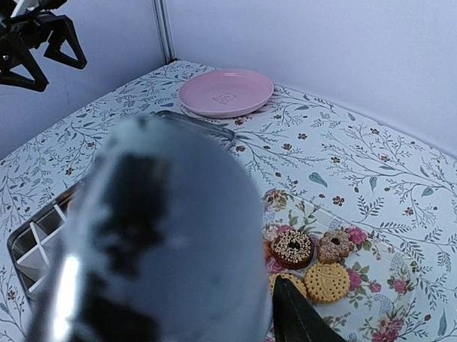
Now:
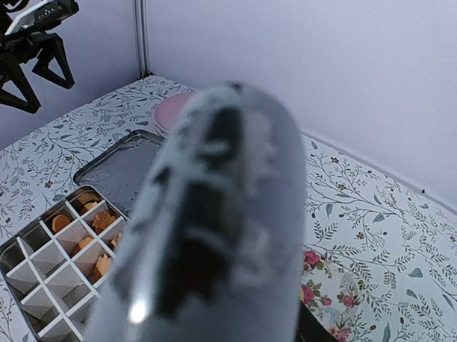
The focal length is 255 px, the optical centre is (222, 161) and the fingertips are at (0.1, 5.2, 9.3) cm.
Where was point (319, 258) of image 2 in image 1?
[365, 236]
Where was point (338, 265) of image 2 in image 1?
[388, 244]
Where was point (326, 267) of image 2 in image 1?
[374, 246]
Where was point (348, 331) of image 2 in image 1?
[401, 322]
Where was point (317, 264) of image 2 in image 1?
[364, 244]
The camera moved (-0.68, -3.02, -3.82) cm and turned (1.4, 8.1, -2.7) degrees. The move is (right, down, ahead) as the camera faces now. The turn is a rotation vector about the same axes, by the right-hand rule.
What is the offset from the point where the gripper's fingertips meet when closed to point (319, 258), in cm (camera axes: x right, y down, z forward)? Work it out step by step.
In image 1: (365, 236)
Lens distortion: significant, but it mostly cancels in the depth
Corrected for the turn = (365, 236) rotated by (-1.4, -8.1, 2.7) degrees = (318, 243)
Disparity in y = 243 - 258 = -15 px
Pixels from centre = 243 - 161 = 82 px
Depth = (focal length * move down - pixels from centre * move ahead) / disparity = (255 * (-3.02) - 82 * (-3.82)) / (-15) = (-770.1 - (-313.24)) / (-15) = -456.86 / (-15) = 30.5 cm
Right of the camera ≈ 12.8 cm
Down from the camera ≈ 12.8 cm
Offset = (right, down, depth) - fingertips = (12.8, 12.8, 30.5) - (0.1, 5.2, 9.3) = (12.7, 7.6, 21.2) cm
Would the fingertips close on that exact spot? no
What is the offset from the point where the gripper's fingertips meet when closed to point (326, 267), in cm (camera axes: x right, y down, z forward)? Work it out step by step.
In image 1: (374, 246)
Lens distortion: significant, but it mostly cancels in the depth
Corrected for the turn = (374, 246) rotated by (-1.4, -8.1, 2.7) degrees = (326, 253)
Disparity in y = 253 - 267 = -14 px
Pixels from centre = 253 - 161 = 92 px
Depth = (focal length * move down - pixels from centre * move ahead) / disparity = (255 * (-3.02) - 92 * (-3.82)) / (-14) = (-770.1 - (-351.44)) / (-14) = -418.66 / (-14) = 29.9 cm
Right of the camera ≈ 13.8 cm
Down from the camera ≈ 14.0 cm
Offset = (right, down, depth) - fingertips = (13.8, 14.0, 29.9) - (0.1, 5.2, 9.3) = (13.7, 8.8, 20.6) cm
Would the fingertips close on that exact spot? no
